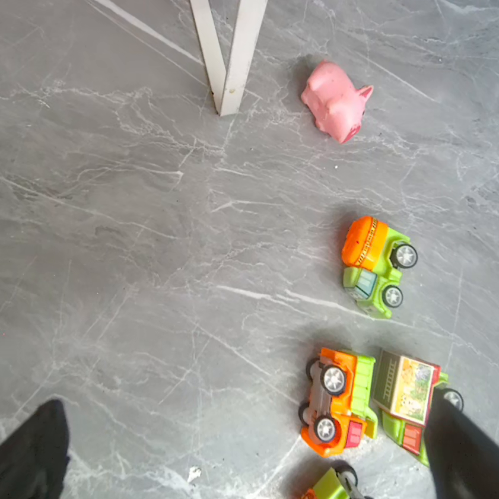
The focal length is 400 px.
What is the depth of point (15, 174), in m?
0.22
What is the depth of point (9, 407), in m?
0.20
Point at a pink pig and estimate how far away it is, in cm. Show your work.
Location: (331, 99)
Edges: (307, 84), (361, 118)
Size in pixels = √((361 - 307)² + (118 - 84)²) = 64 px
Actual size ≈ 3.8 cm
Depth = focal length · actual size / size in pixels = 400 · 3.8 / 64 = 23.8 cm
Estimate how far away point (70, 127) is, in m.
0.23
